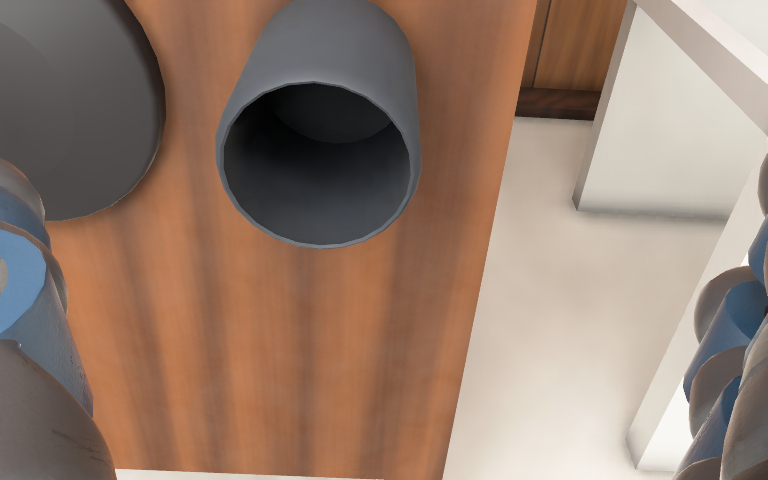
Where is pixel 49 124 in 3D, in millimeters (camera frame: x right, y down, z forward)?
(-136, -47, 258)

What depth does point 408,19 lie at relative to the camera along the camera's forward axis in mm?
254

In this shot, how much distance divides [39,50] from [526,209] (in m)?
0.667

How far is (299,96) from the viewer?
272 mm

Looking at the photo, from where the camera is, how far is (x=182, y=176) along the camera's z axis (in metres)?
0.300

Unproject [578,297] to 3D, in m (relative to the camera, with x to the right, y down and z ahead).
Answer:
(0.213, 0.063, 0.695)

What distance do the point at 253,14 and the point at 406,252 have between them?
13.7 cm

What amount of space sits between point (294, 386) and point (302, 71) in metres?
0.249

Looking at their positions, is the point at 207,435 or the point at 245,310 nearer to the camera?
the point at 245,310

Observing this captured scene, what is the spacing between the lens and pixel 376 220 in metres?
0.227

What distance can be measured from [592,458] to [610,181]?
38.8 cm

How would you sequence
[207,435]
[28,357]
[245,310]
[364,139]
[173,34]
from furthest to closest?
[207,435] → [245,310] → [364,139] → [173,34] → [28,357]

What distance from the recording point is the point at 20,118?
9.99 inches

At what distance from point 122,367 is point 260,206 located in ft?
0.691

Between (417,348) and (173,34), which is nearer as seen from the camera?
(173,34)

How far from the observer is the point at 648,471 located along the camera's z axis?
20.72 inches

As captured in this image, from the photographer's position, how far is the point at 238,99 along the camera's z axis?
19.2 cm

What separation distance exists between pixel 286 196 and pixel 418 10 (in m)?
0.091

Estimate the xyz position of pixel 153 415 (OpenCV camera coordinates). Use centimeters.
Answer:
(-14.9, 11.3, 41.0)

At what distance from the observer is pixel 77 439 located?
6.6 centimetres

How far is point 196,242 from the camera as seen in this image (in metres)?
0.324

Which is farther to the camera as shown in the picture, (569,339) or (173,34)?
(569,339)

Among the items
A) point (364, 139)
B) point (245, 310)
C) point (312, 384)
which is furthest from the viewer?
point (312, 384)
